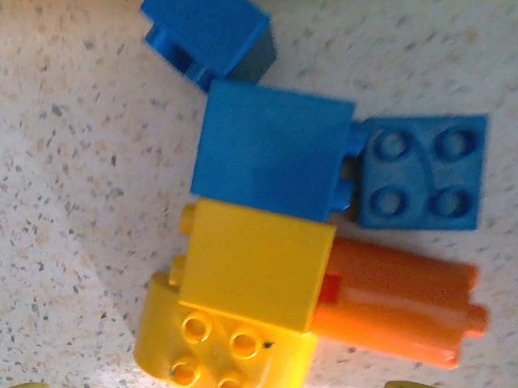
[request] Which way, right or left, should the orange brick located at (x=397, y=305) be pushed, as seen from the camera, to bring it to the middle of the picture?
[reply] left
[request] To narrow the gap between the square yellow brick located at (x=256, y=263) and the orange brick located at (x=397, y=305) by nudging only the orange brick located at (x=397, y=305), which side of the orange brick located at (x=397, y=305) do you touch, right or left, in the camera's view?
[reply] right
